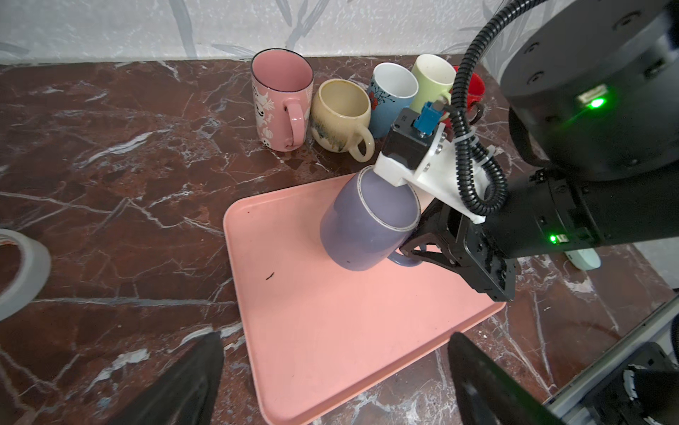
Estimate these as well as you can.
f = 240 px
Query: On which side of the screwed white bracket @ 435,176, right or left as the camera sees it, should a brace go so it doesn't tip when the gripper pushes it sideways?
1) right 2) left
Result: 1
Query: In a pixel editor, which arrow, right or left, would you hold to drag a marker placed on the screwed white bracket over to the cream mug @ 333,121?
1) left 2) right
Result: 1
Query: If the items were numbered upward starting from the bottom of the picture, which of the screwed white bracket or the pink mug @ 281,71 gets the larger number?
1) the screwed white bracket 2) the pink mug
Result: 2
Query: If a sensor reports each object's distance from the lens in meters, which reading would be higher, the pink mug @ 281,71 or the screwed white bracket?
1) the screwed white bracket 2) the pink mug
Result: 2
